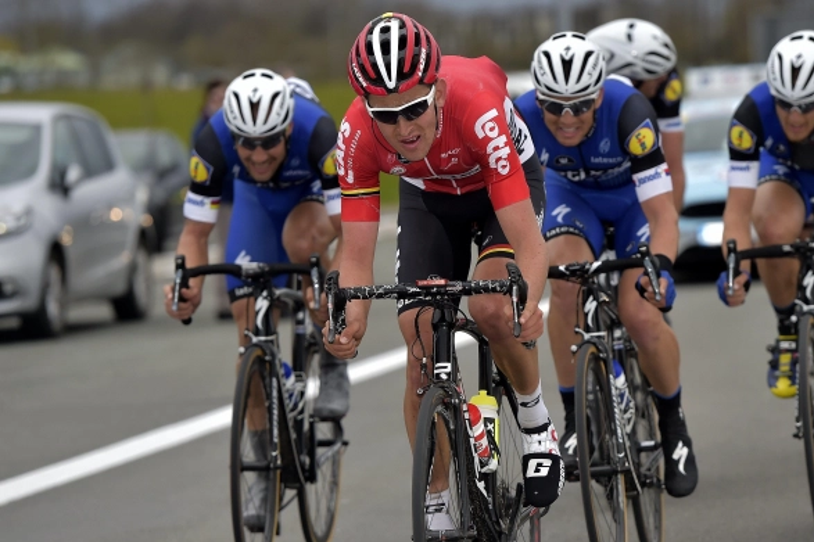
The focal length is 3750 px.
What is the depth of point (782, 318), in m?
18.02
